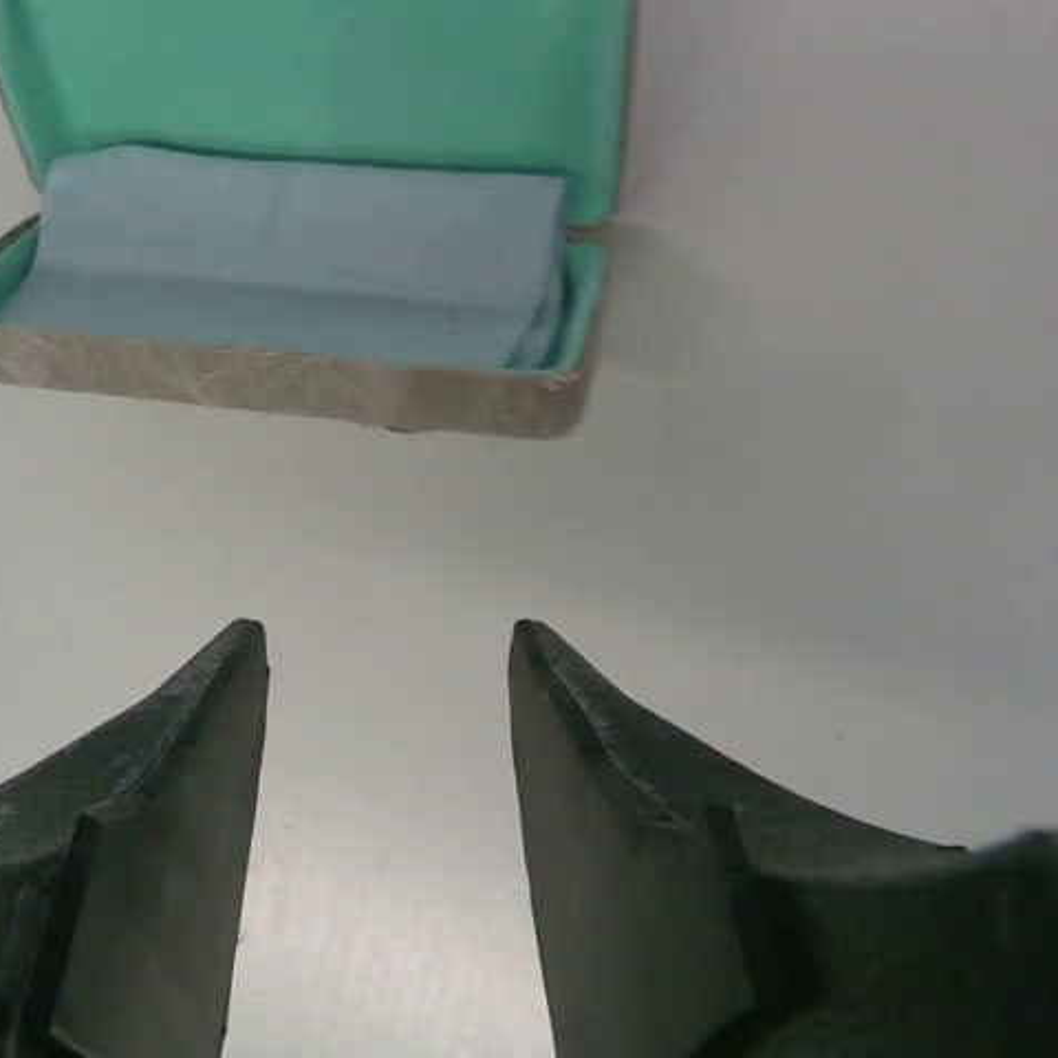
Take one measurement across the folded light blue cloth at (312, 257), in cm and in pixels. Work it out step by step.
True span ~ 13.6 cm
Edge pixels: (37, 238), (560, 276)
Apparent span = sqrt((560 - 37)**2 + (276 - 238)**2) = 524 px
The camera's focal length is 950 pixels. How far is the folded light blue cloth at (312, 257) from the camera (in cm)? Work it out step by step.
Depth = focal length * true span / apparent span = 950 * 13.6 / 524 = 24.7 cm
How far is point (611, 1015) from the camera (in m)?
0.076
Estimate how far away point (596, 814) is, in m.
0.081
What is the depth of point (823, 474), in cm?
22.2
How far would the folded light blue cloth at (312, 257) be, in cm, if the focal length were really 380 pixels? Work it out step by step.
Depth = focal length * true span / apparent span = 380 * 13.6 / 524 = 9.9 cm
